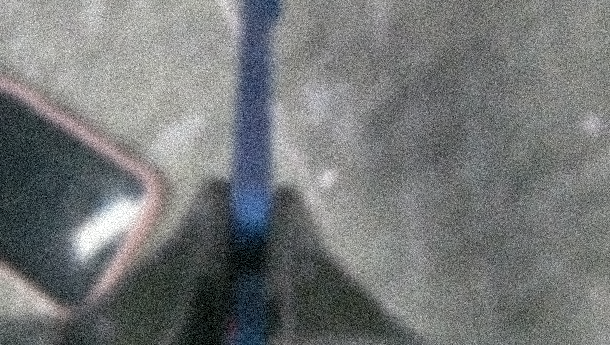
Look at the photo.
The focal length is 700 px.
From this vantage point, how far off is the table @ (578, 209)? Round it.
29 cm
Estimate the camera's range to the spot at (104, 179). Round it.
33 cm
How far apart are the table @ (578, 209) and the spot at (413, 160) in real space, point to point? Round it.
7 cm
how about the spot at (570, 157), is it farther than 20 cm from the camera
yes
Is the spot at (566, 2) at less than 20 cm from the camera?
no
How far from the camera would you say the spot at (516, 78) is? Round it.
30 cm
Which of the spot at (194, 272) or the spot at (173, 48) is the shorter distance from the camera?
the spot at (194, 272)
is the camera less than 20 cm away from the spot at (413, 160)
no
